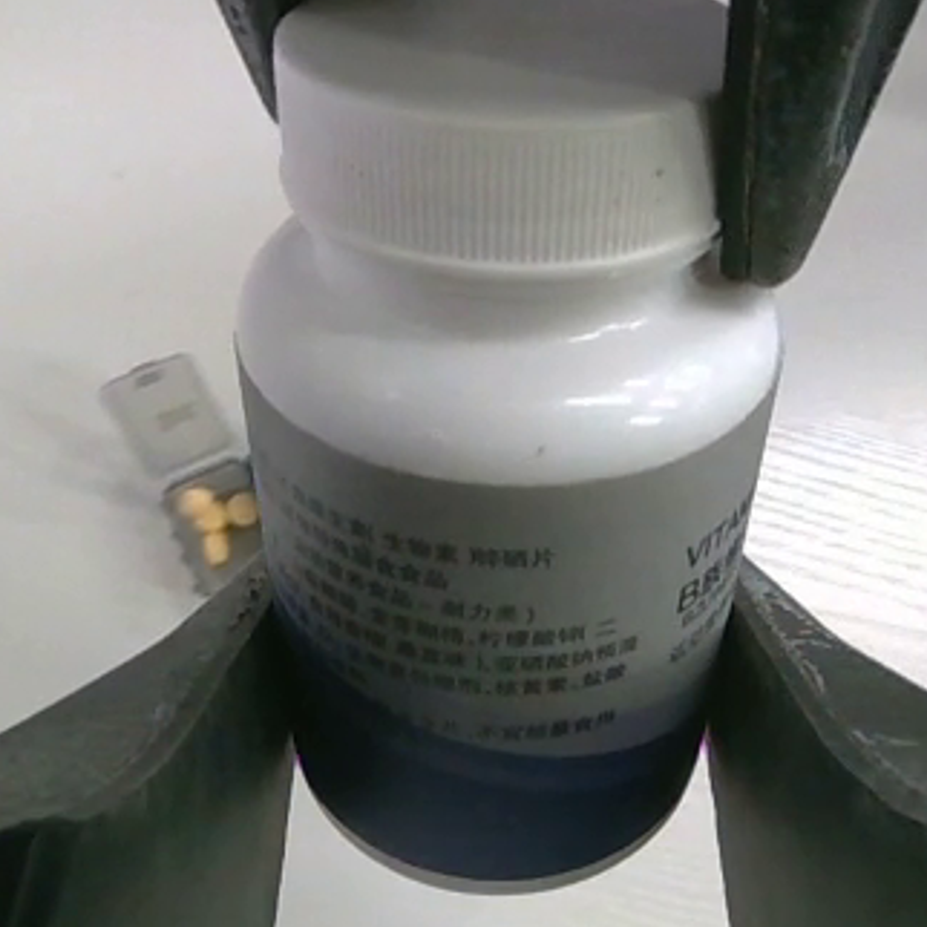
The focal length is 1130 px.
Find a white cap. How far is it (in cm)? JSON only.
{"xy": [479, 113], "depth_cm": 8.1}
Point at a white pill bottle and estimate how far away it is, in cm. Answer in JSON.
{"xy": [505, 375], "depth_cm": 9.0}
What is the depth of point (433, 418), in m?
0.091
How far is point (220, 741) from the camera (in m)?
0.104
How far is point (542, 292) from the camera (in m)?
0.088
